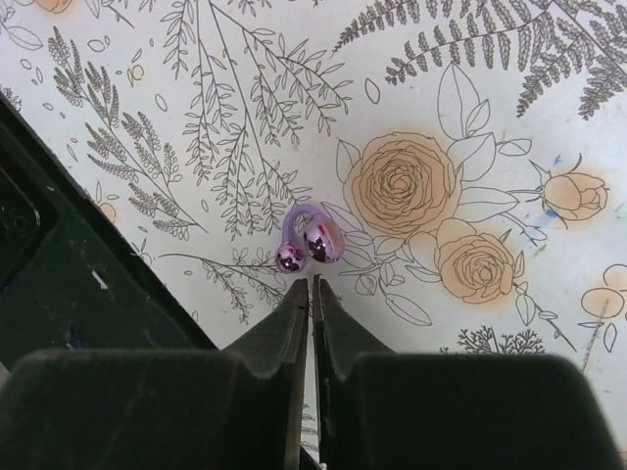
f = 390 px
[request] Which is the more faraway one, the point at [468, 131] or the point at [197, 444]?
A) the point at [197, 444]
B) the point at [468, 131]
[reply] B
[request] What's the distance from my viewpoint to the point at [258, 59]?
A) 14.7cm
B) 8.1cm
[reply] A
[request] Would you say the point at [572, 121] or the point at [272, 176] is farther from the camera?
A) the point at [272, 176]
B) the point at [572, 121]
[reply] A
